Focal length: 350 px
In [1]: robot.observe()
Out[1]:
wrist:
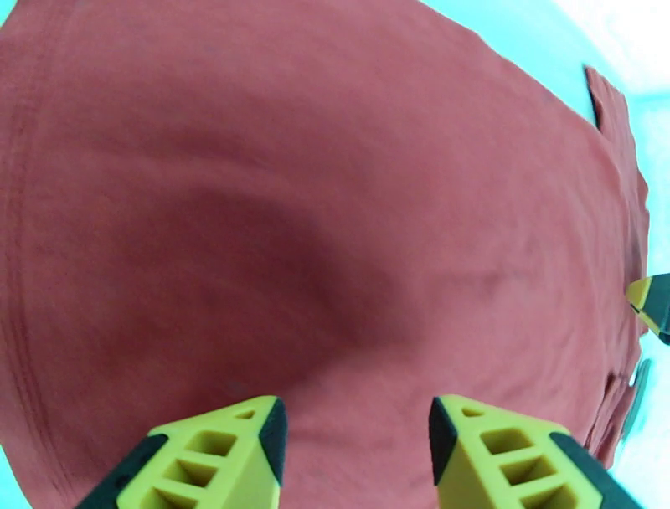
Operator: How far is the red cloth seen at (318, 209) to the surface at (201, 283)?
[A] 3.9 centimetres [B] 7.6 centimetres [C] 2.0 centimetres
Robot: [A] 3.9 centimetres
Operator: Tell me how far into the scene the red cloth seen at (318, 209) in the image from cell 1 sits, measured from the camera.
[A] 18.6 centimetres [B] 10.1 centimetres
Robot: [B] 10.1 centimetres
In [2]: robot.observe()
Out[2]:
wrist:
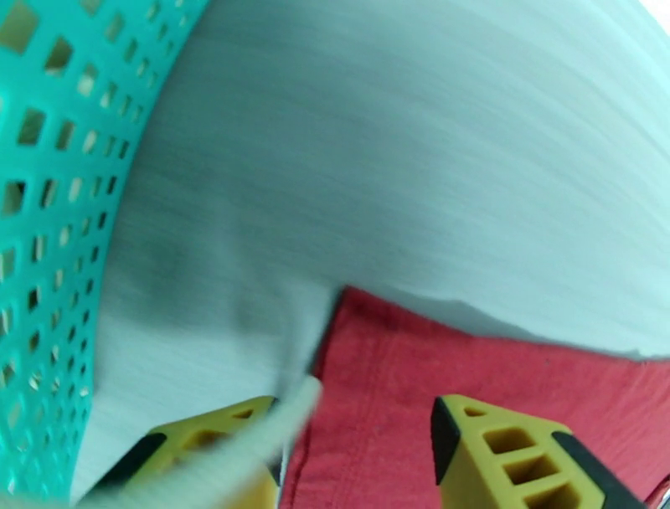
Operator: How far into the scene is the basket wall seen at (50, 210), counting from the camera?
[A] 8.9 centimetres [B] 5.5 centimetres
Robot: [B] 5.5 centimetres
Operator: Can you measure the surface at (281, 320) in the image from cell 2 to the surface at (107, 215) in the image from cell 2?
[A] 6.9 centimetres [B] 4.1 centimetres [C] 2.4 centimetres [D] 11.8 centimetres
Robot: [A] 6.9 centimetres
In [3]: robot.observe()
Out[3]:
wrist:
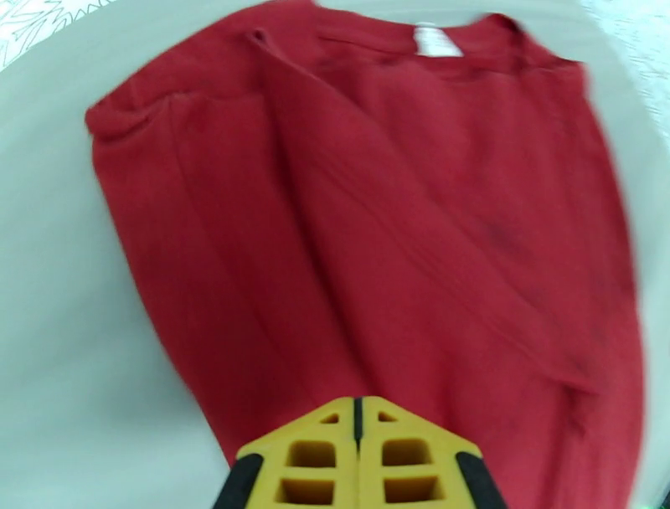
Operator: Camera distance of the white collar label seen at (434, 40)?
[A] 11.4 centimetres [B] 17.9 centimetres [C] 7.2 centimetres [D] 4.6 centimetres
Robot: [B] 17.9 centimetres
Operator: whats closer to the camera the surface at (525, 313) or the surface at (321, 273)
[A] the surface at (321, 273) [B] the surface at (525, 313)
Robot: [A] the surface at (321, 273)
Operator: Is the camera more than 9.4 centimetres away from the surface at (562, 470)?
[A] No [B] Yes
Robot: [B] Yes
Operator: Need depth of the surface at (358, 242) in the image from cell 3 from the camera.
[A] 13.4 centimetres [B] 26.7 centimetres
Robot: [A] 13.4 centimetres
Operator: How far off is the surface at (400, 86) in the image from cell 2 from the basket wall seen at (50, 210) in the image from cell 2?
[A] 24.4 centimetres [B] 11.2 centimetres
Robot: [B] 11.2 centimetres
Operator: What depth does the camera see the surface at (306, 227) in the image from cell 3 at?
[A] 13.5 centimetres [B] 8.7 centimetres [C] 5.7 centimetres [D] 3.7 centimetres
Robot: [A] 13.5 centimetres
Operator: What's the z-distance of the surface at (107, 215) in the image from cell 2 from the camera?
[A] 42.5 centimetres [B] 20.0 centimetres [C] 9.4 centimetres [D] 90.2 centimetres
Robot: [C] 9.4 centimetres
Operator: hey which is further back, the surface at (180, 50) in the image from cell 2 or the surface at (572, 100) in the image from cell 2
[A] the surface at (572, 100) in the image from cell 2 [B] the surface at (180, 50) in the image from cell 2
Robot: [A] the surface at (572, 100) in the image from cell 2
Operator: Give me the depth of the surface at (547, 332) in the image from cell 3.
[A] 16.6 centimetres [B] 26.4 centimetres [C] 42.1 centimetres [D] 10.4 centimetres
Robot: [A] 16.6 centimetres
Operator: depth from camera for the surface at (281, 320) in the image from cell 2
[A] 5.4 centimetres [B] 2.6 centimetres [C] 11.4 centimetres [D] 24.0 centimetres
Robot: [C] 11.4 centimetres
